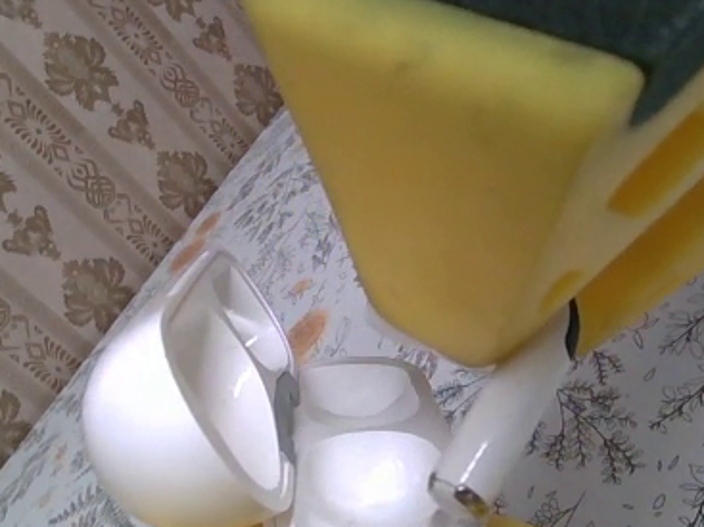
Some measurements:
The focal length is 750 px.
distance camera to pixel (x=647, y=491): 22.8 centimetres.
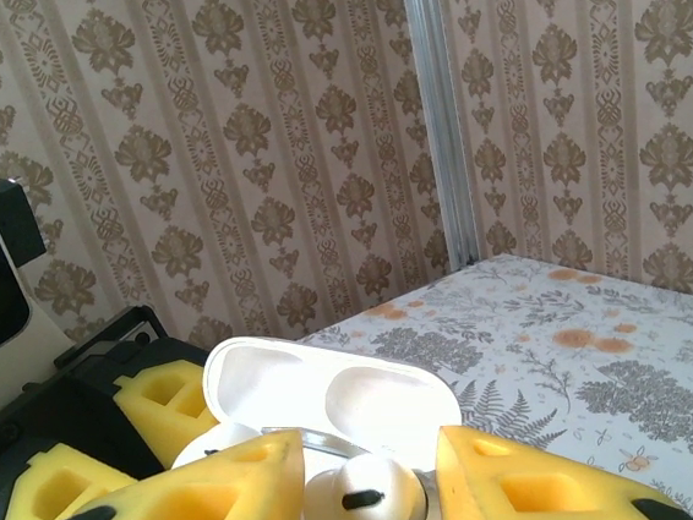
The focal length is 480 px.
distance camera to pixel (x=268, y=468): 7.4 centimetres.
